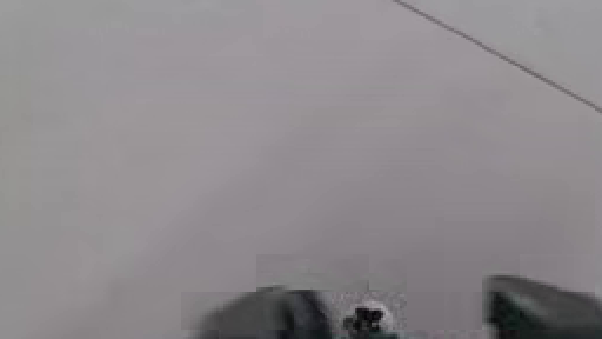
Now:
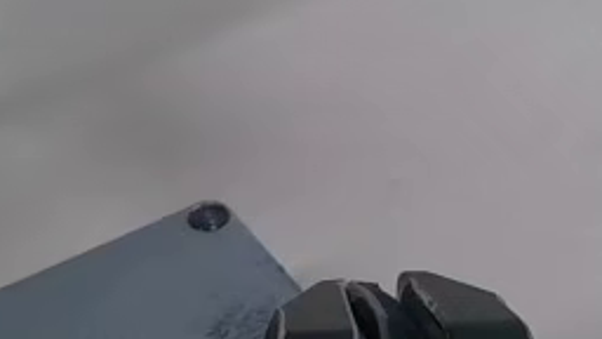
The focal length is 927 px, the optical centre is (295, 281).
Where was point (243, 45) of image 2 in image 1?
out of view
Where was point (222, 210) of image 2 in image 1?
out of view
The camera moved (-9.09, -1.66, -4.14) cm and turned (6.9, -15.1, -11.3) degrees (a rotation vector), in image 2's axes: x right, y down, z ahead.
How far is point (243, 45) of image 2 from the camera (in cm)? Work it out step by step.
Same point in image 1: out of view, so can't triangulate
Depth ~ 30.0 cm
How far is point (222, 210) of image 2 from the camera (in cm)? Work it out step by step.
Same point in image 1: out of view, so can't triangulate
Depth ~ 16.2 cm
